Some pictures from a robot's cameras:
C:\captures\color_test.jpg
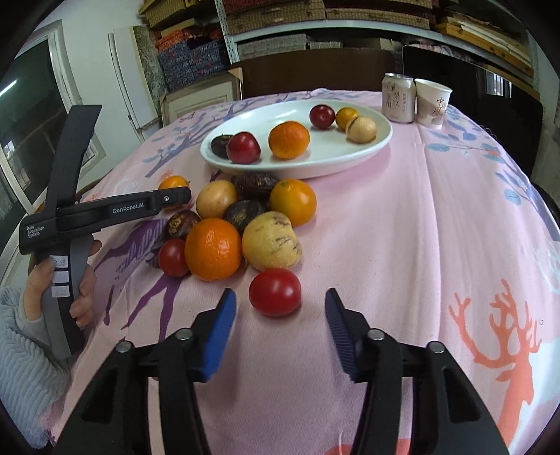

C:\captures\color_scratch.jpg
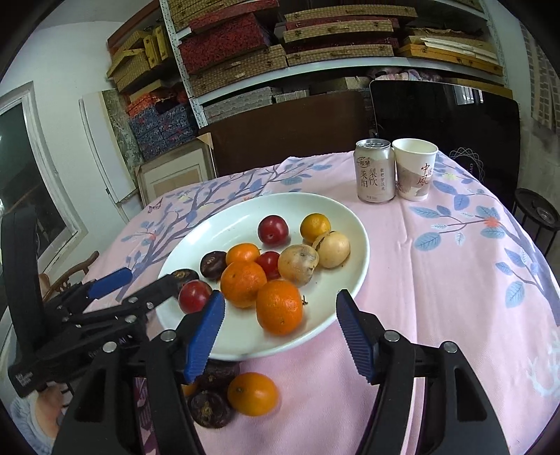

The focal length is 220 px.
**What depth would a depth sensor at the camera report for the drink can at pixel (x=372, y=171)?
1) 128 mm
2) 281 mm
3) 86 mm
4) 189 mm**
2)

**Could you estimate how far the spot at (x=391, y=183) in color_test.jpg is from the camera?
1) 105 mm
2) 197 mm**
2)

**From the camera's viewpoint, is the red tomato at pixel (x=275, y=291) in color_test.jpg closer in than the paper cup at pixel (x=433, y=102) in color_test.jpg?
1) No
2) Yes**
2)

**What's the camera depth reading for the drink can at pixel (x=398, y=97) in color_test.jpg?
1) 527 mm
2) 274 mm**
2)

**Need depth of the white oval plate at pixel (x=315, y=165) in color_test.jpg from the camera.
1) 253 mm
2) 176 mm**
2)

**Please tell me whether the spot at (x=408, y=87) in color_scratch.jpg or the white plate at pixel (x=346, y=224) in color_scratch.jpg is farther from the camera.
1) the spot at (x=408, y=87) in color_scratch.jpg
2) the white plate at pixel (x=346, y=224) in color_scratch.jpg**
1)

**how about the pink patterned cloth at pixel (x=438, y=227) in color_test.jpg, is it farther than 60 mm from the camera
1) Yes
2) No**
1)

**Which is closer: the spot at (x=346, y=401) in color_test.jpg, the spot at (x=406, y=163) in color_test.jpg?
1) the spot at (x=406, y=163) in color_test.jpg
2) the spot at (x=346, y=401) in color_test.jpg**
2)

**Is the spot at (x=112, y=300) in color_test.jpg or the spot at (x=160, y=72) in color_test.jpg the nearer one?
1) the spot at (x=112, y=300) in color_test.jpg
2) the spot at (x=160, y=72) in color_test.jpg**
1)

